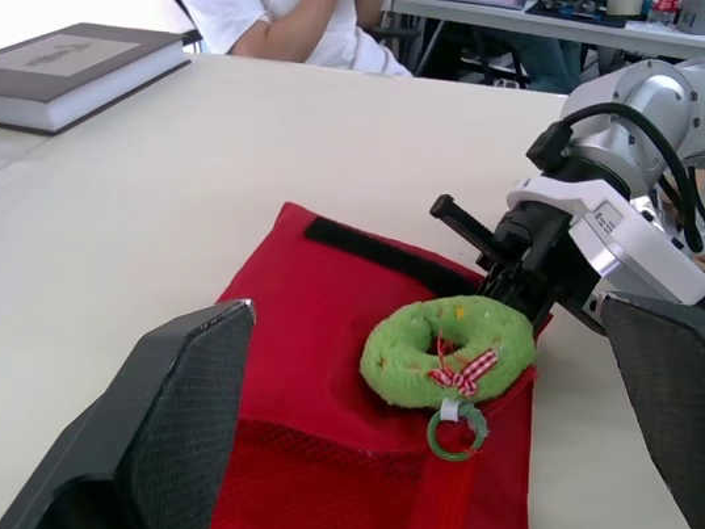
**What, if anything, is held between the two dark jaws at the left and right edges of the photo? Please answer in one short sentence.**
The two dark jaws are open and are not gripping anything.

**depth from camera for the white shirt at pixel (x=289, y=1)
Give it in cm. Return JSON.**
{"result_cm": 105.9}

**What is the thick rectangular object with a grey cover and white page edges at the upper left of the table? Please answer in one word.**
Book

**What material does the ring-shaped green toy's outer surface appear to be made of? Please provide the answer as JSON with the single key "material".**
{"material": "plush fabric"}

